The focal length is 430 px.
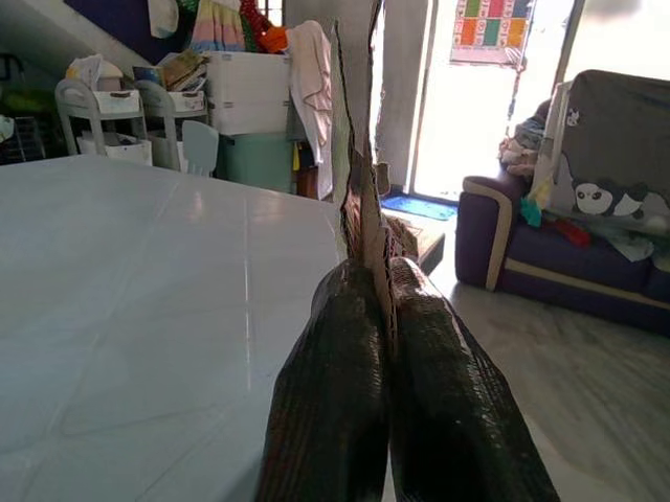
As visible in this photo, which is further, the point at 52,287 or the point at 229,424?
the point at 52,287

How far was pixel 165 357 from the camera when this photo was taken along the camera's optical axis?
0.29 metres

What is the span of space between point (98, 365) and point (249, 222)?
30.0 cm

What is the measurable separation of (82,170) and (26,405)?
73.1 centimetres

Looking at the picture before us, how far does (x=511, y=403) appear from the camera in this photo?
62 mm

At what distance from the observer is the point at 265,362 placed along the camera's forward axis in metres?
0.29

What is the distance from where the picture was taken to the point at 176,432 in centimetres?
23.4

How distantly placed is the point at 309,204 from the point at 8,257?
367 millimetres

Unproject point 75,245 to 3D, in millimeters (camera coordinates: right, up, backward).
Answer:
(-287, 2, -456)

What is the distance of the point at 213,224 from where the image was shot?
21.24 inches

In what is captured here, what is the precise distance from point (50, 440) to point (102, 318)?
125mm

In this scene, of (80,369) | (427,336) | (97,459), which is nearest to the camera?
(427,336)

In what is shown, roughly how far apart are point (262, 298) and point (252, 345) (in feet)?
0.23

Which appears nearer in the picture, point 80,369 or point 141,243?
point 80,369

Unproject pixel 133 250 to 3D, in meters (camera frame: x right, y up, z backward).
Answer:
(-0.220, -0.004, -0.451)

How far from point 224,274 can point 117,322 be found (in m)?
0.11

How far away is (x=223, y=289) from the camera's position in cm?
38.7

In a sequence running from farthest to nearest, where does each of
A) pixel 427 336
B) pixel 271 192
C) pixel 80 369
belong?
pixel 271 192
pixel 80 369
pixel 427 336

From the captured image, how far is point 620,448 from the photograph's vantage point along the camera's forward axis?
1114 mm

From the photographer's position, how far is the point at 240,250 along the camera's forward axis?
0.47 metres

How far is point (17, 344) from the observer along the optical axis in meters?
0.29

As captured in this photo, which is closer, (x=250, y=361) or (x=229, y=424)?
(x=229, y=424)

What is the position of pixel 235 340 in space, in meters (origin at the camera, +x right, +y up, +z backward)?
(-0.076, -0.070, -0.312)
